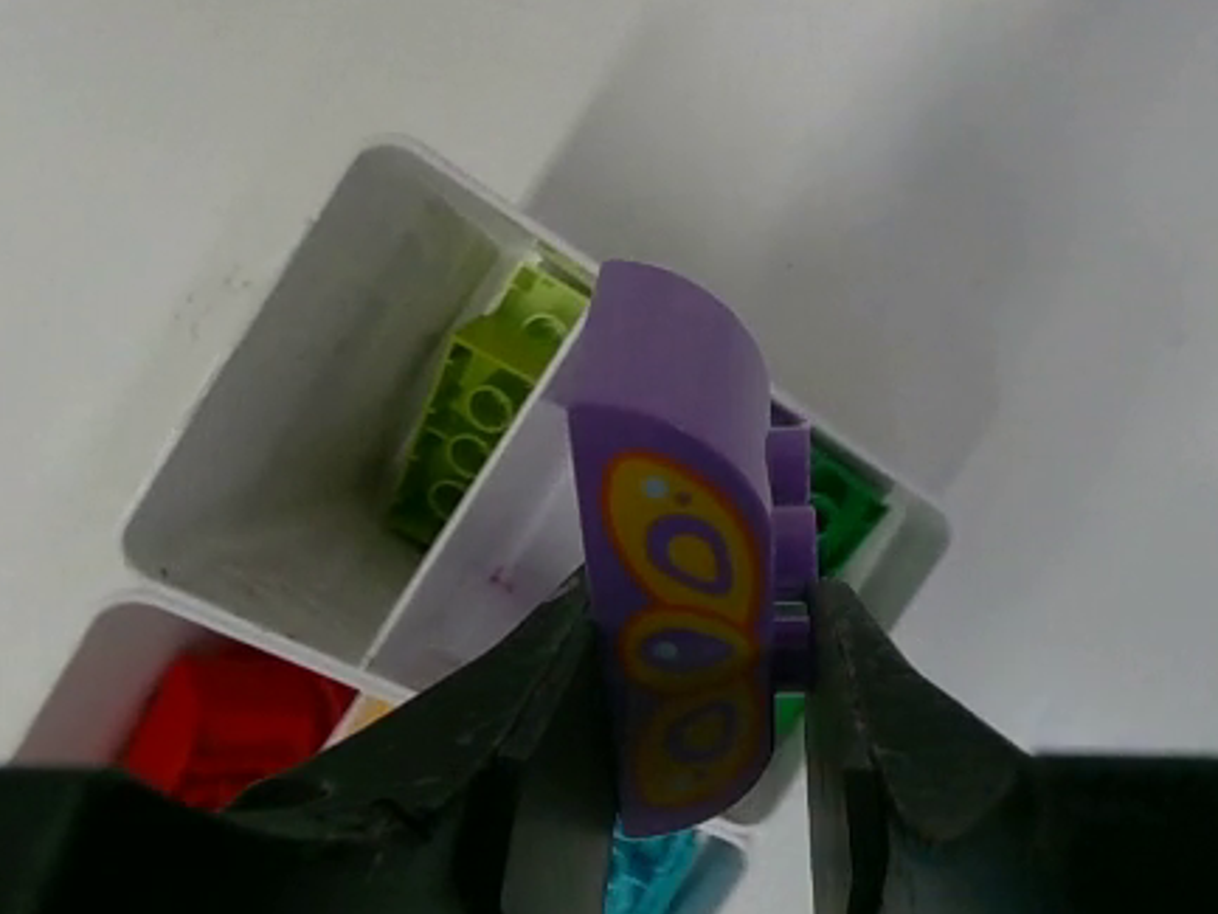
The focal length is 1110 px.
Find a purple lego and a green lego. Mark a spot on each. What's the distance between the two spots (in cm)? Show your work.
Purple lego: pixel (687, 462), depth ≈ 10.4 cm
Green lego: pixel (850, 504), depth ≈ 26.9 cm
Gap across the image ≈ 3.0 cm
Depth gap = 26.9 - 10.4 = 16.5 cm
Straight-line distance = sqrt(gap across the image^2 + depth gap^2) = sqrt(3.0^2 + 16.5^2) = 16.8 cm
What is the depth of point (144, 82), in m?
0.33
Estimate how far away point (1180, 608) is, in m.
0.34
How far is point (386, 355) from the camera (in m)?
0.27
